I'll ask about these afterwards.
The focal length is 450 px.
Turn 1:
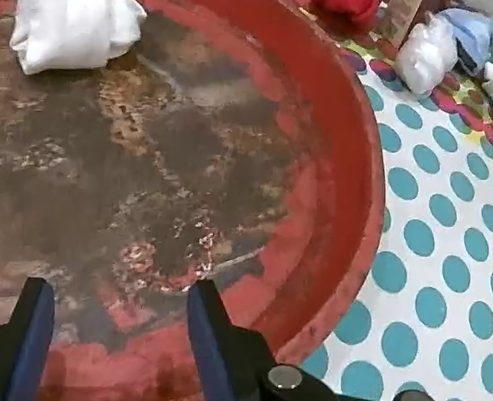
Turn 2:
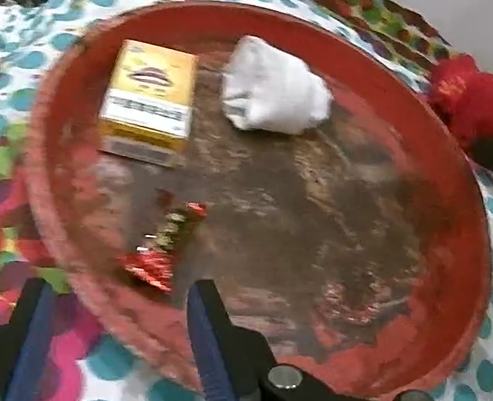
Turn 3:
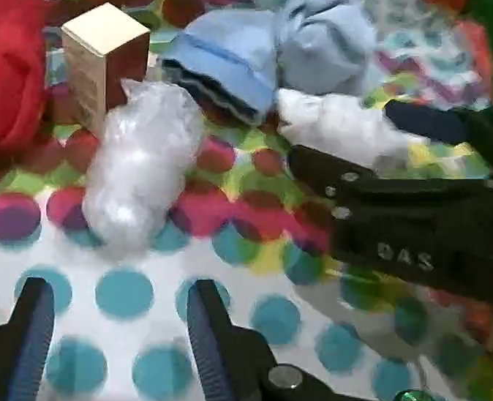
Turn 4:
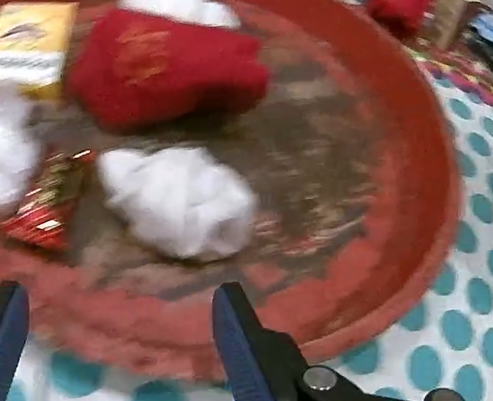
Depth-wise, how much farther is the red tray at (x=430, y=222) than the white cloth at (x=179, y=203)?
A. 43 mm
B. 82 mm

A

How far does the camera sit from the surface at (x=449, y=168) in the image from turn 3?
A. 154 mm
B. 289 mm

B

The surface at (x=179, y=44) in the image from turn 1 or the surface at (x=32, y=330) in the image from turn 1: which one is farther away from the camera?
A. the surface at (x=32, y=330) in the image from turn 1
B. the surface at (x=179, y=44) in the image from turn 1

B

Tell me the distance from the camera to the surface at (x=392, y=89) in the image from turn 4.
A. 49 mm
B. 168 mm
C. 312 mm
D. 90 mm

C

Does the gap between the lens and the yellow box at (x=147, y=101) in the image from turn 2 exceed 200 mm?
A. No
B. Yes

B

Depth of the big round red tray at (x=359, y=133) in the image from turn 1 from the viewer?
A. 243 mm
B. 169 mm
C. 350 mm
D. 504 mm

A

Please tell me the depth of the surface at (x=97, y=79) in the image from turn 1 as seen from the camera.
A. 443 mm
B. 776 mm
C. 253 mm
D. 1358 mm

C

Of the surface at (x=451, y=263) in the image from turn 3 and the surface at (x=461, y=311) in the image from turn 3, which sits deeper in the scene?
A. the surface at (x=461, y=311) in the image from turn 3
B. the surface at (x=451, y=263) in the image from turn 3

A

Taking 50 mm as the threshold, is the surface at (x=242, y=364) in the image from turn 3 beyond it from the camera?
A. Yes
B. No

A

